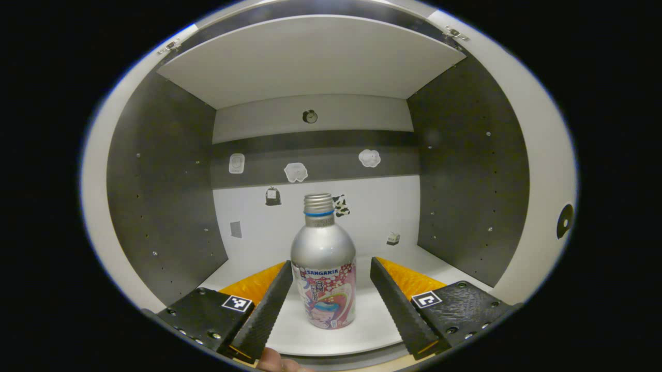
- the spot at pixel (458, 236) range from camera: 217mm.
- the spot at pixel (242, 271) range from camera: 281mm.
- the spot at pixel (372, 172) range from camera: 332mm.
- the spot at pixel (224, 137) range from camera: 295mm.
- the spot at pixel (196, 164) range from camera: 244mm.
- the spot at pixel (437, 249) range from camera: 274mm.
